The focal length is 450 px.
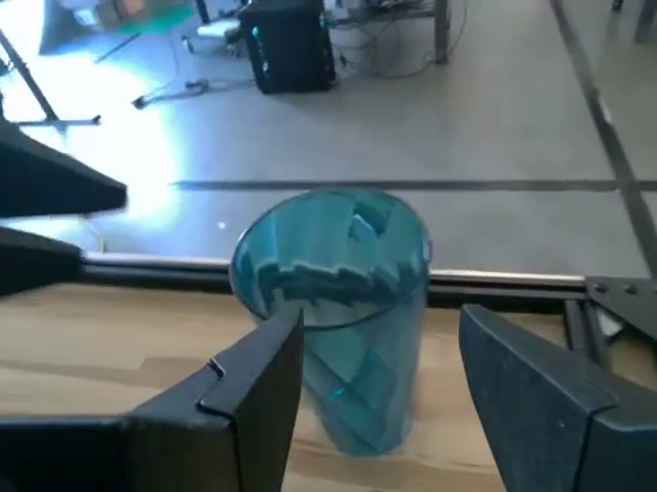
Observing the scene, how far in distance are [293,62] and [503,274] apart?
2817 millimetres

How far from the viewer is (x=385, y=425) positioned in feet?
0.797

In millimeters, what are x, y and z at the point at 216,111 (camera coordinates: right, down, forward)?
(-734, -891, 2961)

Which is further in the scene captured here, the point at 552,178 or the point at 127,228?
the point at 127,228

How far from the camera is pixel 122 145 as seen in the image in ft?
9.301

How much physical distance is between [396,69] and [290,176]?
4.109 feet

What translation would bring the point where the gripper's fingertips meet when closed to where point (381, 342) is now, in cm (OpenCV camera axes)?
(0.7, 2.0, 7.2)

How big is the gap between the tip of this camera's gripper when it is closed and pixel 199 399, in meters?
0.057

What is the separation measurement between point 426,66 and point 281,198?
1.488 metres

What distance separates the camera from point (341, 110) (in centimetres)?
260.3

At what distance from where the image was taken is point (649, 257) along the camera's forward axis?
1.349 metres

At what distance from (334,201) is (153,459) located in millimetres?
191

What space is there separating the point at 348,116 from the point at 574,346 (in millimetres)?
2378

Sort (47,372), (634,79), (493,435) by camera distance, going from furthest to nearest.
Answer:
(634,79)
(47,372)
(493,435)

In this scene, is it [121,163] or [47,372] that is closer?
[47,372]

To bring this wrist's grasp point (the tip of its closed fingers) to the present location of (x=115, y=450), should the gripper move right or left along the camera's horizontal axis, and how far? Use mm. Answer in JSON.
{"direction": "left", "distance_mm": 31}

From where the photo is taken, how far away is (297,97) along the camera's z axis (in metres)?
2.868

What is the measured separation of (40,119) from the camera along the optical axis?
334.2 cm

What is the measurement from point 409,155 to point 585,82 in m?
1.091

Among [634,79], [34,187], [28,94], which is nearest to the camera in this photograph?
[34,187]

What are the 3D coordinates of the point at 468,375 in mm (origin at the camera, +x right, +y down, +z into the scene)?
(31, 29, 97)

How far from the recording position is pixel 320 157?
2.250m

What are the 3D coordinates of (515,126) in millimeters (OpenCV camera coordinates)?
(902, -578, 2104)

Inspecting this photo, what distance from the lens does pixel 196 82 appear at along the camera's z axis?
344.6 centimetres

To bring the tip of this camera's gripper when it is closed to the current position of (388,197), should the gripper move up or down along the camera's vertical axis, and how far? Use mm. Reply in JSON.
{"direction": "up", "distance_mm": 43}

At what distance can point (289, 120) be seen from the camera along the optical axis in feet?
8.664
